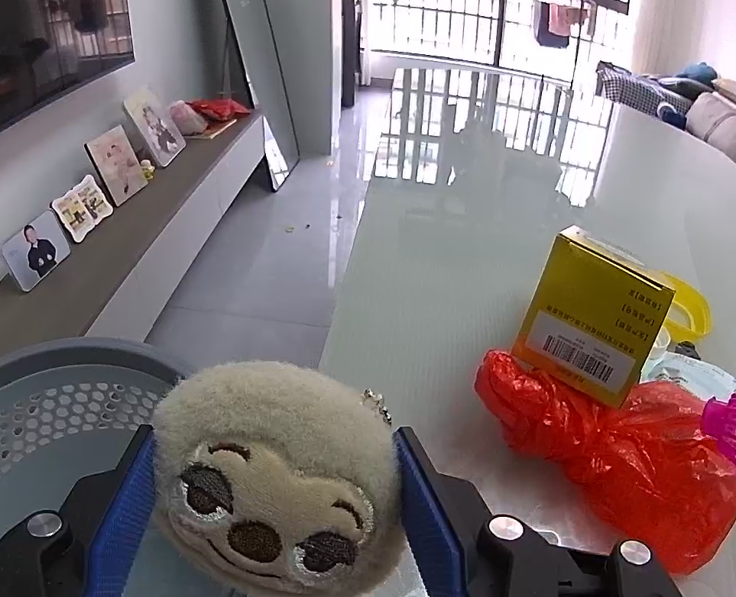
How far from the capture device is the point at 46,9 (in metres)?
0.705

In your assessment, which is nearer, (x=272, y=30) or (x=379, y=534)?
(x=379, y=534)

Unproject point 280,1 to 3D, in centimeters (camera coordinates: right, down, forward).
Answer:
(-33.7, -138.9, 185.5)

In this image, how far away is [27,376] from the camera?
0.275 meters

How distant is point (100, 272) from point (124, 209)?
0.906 ft

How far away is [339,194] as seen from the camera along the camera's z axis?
2.066 metres

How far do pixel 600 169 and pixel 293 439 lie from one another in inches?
24.61

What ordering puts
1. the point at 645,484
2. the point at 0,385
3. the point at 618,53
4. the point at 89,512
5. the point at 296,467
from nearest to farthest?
the point at 89,512 → the point at 296,467 → the point at 645,484 → the point at 0,385 → the point at 618,53

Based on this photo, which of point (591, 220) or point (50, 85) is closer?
point (591, 220)

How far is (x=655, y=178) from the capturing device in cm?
60.5

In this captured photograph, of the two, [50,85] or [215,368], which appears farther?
[50,85]

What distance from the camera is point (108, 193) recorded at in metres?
1.061

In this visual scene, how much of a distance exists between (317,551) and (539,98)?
987 millimetres

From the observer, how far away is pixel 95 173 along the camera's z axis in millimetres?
1110

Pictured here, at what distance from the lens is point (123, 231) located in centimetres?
100.3

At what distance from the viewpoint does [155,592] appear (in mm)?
360

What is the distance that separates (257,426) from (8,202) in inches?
41.95

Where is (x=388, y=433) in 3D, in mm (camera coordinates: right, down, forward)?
(6, 32, 111)

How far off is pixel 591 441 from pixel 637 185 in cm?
50.2

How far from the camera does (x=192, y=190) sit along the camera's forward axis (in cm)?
119.3

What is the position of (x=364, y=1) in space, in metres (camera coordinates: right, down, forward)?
(0.078, -2.257, 3.090)

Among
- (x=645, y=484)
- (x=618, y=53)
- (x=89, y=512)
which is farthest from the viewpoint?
(x=618, y=53)

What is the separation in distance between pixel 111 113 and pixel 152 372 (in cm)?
120.5
